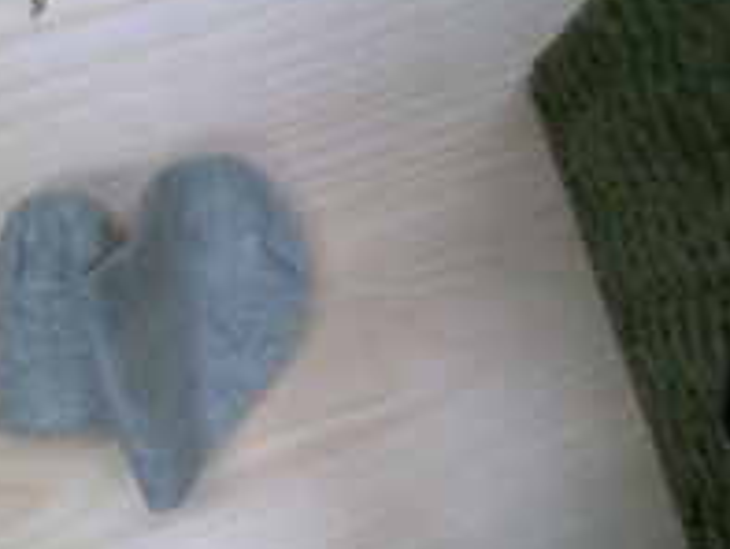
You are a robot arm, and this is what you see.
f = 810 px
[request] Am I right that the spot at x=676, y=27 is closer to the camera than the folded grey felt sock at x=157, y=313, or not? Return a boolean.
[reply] true
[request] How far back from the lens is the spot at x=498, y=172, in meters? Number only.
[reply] 0.25
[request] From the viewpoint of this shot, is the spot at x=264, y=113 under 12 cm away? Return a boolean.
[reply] false
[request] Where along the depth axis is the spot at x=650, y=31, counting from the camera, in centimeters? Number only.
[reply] 17
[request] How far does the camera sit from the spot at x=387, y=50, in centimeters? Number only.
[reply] 24
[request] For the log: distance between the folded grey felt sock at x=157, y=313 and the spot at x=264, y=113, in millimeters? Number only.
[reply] 68
